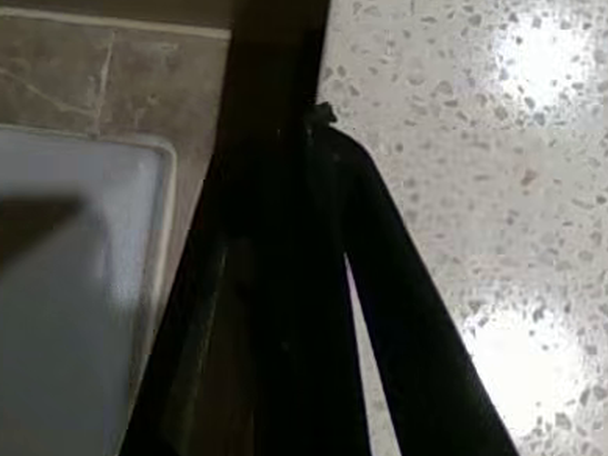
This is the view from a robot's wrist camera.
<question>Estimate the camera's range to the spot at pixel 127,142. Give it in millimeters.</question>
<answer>585 mm.</answer>
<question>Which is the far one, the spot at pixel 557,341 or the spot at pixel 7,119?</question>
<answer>The spot at pixel 7,119.</answer>
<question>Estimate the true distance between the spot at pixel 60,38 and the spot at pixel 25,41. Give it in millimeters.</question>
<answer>22 mm.</answer>
